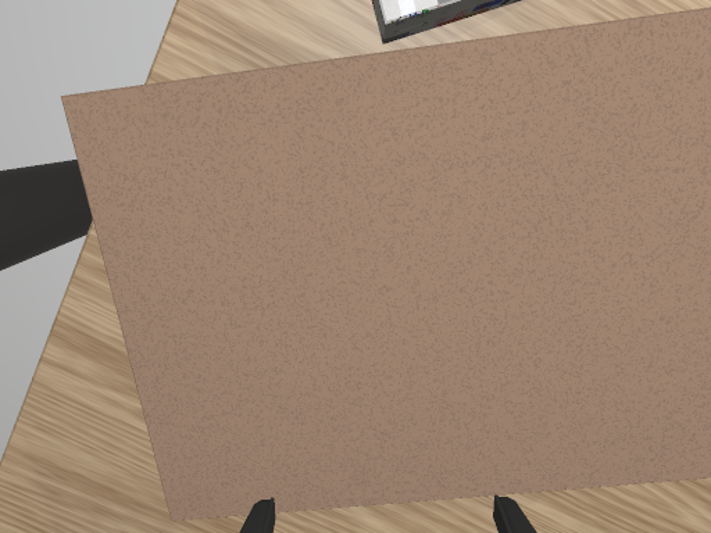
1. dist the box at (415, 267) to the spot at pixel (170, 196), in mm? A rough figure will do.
Roughly 100 millimetres.
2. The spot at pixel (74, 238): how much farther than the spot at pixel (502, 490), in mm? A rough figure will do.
Roughly 357 millimetres.
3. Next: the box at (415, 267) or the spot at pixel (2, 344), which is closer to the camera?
The box at (415, 267).
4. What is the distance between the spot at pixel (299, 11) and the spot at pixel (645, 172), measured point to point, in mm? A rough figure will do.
Roughly 167 millimetres.
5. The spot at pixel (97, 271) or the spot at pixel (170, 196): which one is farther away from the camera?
The spot at pixel (97, 271).
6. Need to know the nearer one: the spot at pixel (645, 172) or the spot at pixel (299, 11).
The spot at pixel (645, 172).
